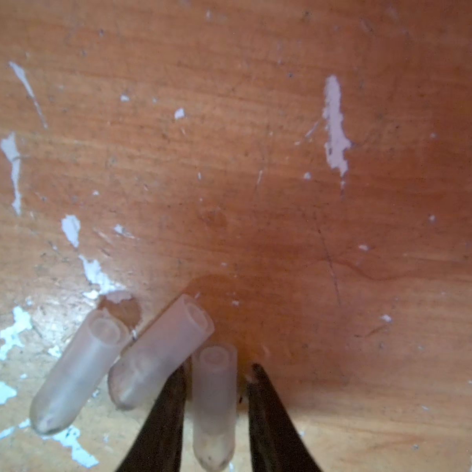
Q: Would the stubby translucent plastic cap at (177,333) remain out of reach after the fingertips travel 47 mm straight toward it?
(A) Yes
(B) No
A: B
Q: How must the stubby translucent plastic cap at (177,333) translate in the camera frame (left/right, up/down, forward/back) to arrive where the translucent pen cap at (214,361) is?
A: Right: 12 mm / down: 11 mm / forward: 5 mm
